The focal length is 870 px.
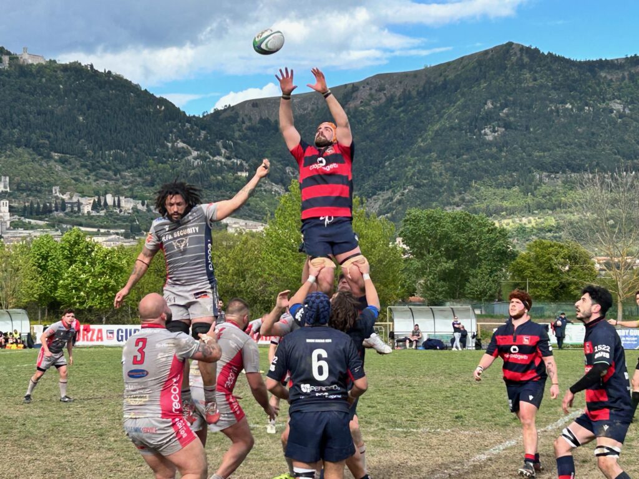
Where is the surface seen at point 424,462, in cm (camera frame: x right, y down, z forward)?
(144, 306, 1188)

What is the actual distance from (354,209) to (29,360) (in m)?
40.1

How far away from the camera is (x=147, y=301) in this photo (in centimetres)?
801

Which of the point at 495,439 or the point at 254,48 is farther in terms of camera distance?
the point at 495,439

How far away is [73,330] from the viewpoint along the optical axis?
2105 cm

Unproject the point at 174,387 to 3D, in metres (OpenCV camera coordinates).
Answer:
(-1.34, 1.36, 7.98)

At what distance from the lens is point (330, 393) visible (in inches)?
297

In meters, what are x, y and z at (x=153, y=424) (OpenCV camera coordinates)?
(-1.50, 1.67, 7.82)

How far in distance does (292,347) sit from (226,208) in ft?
7.91

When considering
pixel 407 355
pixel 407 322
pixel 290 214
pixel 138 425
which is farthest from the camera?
pixel 290 214

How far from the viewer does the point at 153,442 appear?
786cm

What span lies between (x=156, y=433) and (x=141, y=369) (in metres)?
0.60

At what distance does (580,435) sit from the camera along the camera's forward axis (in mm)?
9367

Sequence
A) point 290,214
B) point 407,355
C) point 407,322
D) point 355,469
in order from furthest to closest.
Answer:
point 290,214, point 407,322, point 407,355, point 355,469

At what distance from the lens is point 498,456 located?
1241 cm

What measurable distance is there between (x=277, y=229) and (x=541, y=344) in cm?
5906

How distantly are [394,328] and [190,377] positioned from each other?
4103cm

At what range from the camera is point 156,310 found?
800 cm

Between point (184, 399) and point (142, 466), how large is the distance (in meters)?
3.19

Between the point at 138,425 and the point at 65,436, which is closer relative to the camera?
the point at 138,425

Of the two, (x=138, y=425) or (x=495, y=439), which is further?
(x=495, y=439)

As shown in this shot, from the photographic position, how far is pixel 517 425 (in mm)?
15453

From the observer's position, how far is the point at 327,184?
9.76 meters
